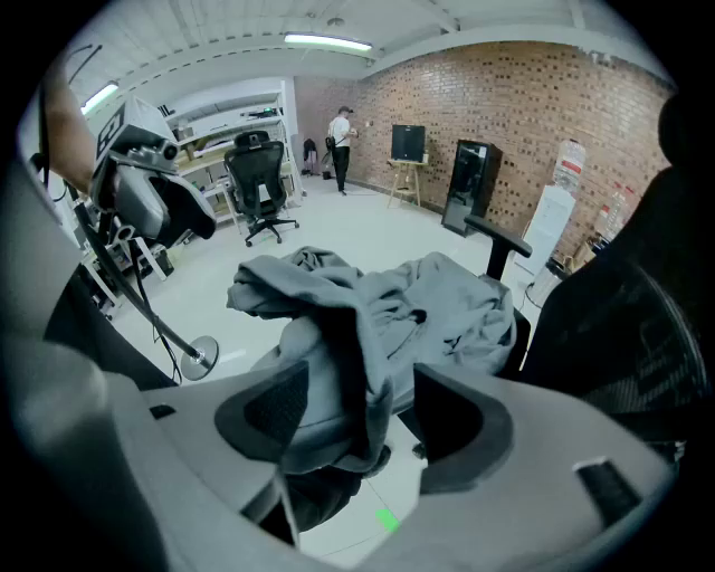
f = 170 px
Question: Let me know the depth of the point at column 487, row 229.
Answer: around 448 millimetres

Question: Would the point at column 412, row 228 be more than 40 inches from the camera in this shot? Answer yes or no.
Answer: yes

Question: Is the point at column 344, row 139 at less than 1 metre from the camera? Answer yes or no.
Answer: no

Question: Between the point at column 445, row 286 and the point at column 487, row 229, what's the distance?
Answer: around 235 millimetres

